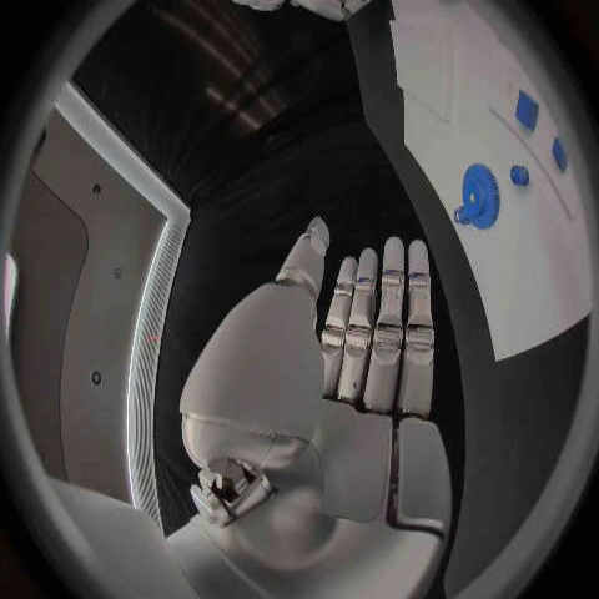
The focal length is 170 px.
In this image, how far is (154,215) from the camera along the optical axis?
1.206m

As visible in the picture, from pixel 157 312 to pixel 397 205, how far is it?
1900 mm

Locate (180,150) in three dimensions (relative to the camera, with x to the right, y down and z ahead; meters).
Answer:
(-1.062, -1.049, 1.047)

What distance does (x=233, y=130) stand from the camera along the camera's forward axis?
1.044 metres

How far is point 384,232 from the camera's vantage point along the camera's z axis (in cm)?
66.3

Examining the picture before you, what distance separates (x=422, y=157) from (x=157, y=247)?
6.237ft

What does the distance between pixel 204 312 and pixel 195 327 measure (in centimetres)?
11.9

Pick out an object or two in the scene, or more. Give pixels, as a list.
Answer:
- gear [477,194]

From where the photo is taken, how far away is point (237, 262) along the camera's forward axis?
997 millimetres

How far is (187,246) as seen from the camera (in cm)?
139.5

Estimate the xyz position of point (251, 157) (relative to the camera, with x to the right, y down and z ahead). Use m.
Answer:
(-0.439, -0.993, 1.259)

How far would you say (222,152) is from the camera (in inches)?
46.33

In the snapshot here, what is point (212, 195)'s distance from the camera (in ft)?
4.729

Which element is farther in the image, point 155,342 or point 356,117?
point 155,342

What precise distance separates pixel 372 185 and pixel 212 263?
1.091m

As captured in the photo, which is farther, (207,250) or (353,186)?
(207,250)

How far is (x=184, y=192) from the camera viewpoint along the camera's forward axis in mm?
1410
